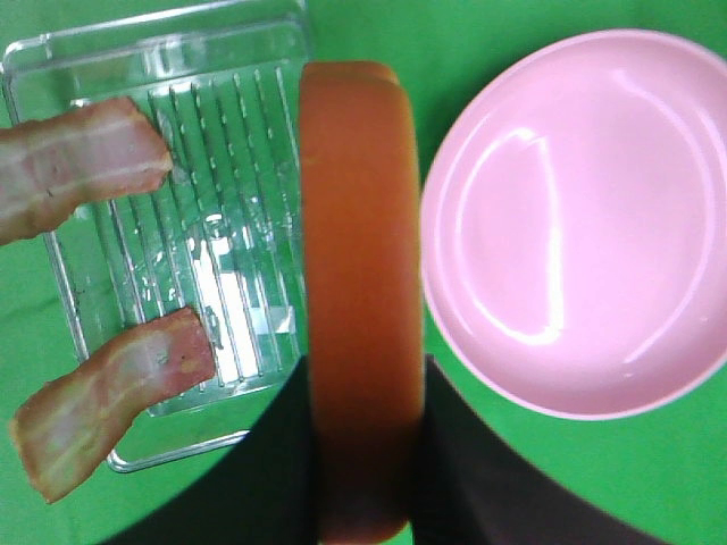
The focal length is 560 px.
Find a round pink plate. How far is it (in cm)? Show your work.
Pixel: (574, 215)
Edges: (574, 38), (574, 418)
Size in pixels = 418 - 38 = 380 px
True size ~ 20.4 cm
Distance from the camera = focal length * true size / size in pixels = 560 * 20.4 / 380 = 30.1 cm
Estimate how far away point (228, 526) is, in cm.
6.2
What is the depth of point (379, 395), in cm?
8.2
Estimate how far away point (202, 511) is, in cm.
6.6
